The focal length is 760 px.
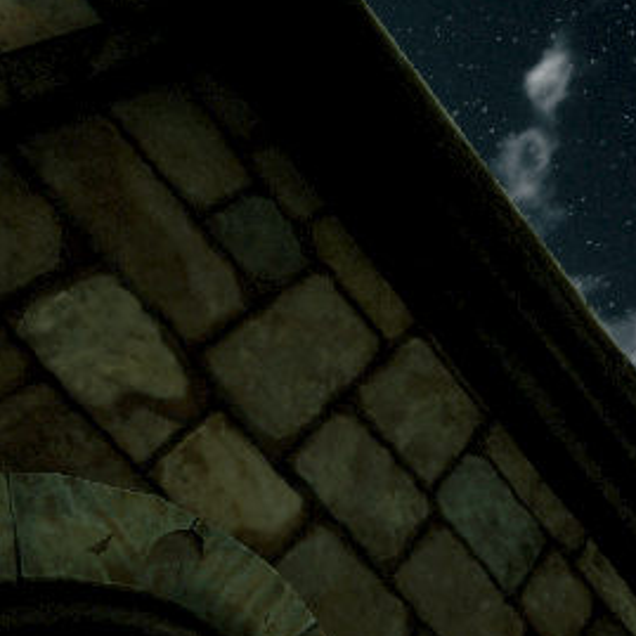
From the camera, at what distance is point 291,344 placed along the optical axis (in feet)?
6.76

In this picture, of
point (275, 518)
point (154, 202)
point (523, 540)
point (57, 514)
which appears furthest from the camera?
point (523, 540)

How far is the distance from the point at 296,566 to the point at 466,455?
2.35ft

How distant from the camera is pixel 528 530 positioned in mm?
2218

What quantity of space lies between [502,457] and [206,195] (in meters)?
1.15

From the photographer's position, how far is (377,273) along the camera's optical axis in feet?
7.76

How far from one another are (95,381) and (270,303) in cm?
55

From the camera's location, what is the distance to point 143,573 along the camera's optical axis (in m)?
1.56

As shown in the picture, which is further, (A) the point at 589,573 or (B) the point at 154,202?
(A) the point at 589,573

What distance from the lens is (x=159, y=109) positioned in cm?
219

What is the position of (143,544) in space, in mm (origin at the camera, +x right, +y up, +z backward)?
(-373, -487, -1588)

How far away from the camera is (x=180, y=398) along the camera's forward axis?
5.90ft

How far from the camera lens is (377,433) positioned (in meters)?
2.09

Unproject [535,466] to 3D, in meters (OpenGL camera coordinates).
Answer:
(0.71, -0.48, -2.37)

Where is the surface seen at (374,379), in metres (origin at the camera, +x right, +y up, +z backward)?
(0.17, -0.18, -2.16)

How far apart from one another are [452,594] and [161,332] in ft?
3.38

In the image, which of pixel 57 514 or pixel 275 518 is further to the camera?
pixel 275 518

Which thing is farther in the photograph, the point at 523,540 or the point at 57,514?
the point at 523,540

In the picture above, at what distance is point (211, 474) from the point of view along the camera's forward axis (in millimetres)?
1759

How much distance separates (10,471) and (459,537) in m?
1.19

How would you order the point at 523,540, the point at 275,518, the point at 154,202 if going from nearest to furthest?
the point at 275,518
the point at 154,202
the point at 523,540

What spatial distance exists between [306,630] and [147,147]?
1286 millimetres

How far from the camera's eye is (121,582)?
1.53 m
